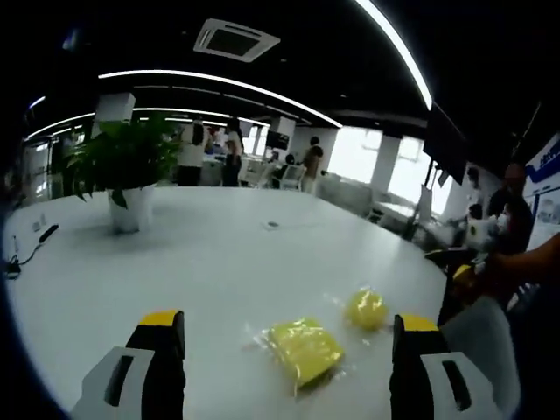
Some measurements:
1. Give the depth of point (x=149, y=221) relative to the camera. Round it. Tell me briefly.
Roughly 43 cm from the viewpoint.
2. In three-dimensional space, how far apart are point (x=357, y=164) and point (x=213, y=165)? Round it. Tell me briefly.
Roughly 388 cm in a straight line.
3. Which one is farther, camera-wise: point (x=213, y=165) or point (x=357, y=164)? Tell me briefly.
Looks like point (x=357, y=164).
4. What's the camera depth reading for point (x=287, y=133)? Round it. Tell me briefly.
Roughly 588 cm.
